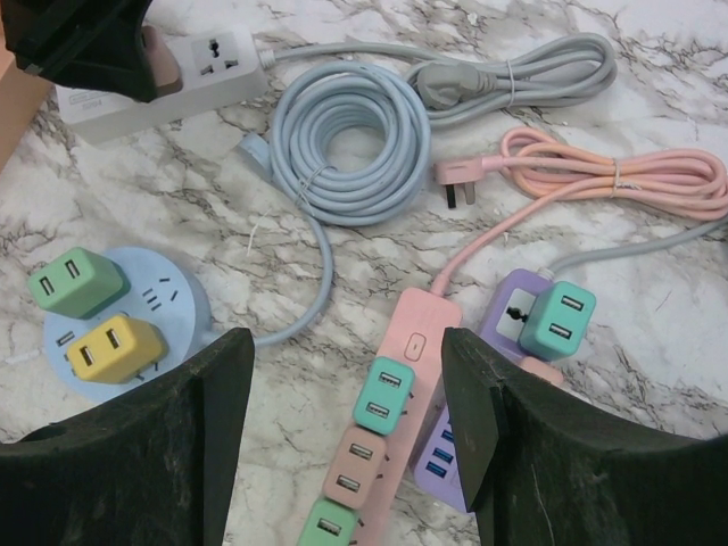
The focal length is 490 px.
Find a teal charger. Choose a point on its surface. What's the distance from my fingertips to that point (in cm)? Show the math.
Where the fingertips would meet: pixel (348, 337), depth ≈ 14.9 cm
Teal charger: pixel (382, 398), depth ≈ 27.4 cm
Ahead = object depth - fingertip depth = 27.4 - 14.9 = 12.5 cm
Right of the fingertips ≈ 1.3 cm
Down from the fingertips ≈ 5.0 cm
Total distance = sqrt(ahead^2 + right^2 + down^2) = sqrt(12.5^2 + 1.3^2 + 5.0^2) = 13.5 cm
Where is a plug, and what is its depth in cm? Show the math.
Location: (81, 281)
Edge pixels: (59, 258), (96, 312)
Apparent size = sqrt((96 - 59)^2 + (312 - 258)^2) = 65 px
Actual size ≈ 4.3 cm
Depth = focal length * actual size / apparent size = 490 * 4.3 / 65 = 32.4 cm
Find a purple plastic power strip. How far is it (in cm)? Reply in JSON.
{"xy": [436, 469], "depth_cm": 30.8}
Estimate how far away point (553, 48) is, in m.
0.360
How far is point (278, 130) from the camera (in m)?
0.345
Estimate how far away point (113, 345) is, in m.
0.289
